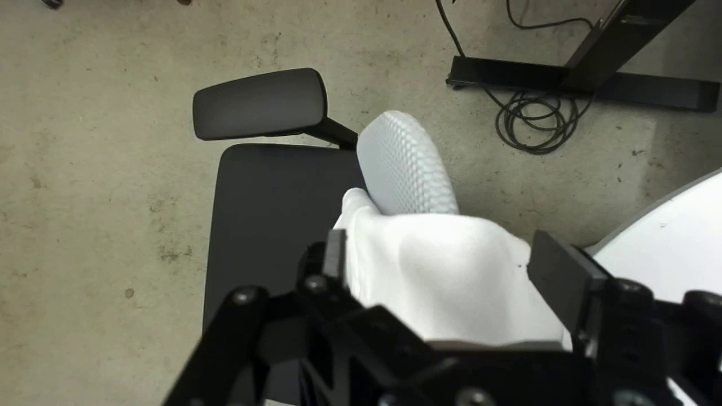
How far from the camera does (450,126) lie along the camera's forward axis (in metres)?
1.211

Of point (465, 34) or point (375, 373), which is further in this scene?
point (465, 34)

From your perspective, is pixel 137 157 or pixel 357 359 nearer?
pixel 357 359

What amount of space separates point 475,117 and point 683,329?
1147mm

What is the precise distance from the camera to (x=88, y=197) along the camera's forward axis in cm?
145.6

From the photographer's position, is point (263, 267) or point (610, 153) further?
point (610, 153)

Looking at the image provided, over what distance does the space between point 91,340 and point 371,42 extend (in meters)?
1.385

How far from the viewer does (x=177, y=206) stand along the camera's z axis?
4.503 feet

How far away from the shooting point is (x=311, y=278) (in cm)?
12.0

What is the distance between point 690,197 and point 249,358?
482mm

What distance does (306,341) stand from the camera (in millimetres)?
116

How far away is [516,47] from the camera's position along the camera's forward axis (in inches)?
45.89

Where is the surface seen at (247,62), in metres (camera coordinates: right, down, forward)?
(-0.368, -0.460, 1.350)

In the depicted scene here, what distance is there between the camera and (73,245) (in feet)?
4.811

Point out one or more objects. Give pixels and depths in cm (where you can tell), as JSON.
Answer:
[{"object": "black seat", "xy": [271, 215], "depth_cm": 80.1}, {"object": "chair armrest", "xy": [260, 105], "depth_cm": 61.7}, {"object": "towel", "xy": [440, 276]}]

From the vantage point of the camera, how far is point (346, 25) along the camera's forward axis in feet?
4.243

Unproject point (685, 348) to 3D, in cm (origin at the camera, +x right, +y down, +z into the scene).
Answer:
(8.9, 4.0, 11.4)

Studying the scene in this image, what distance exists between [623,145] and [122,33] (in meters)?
1.630
